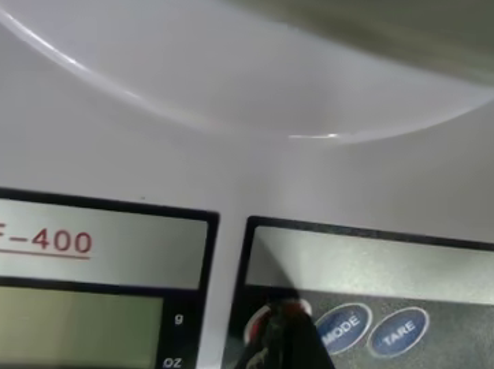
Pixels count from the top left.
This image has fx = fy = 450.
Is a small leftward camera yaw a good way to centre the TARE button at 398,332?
no
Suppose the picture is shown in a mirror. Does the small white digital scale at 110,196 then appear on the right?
yes
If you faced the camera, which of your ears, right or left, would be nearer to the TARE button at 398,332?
left
